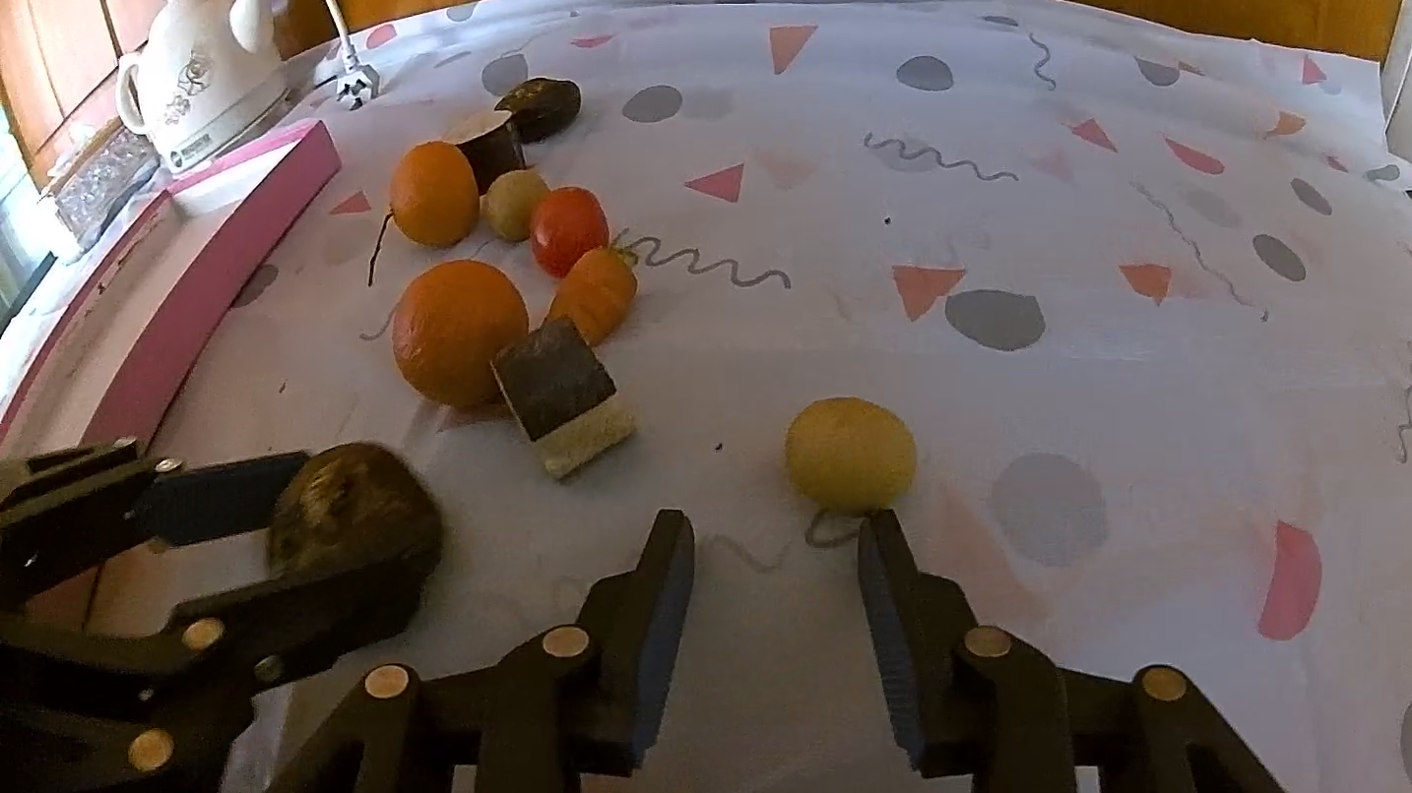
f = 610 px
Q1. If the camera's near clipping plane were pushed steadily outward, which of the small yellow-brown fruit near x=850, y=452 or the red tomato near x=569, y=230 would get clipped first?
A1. the small yellow-brown fruit

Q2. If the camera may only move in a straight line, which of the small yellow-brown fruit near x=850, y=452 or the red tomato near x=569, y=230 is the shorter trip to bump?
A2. the small yellow-brown fruit

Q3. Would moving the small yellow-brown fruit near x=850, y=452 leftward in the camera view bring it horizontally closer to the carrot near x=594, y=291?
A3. yes

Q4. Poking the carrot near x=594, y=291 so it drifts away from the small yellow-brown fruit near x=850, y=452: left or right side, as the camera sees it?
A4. right

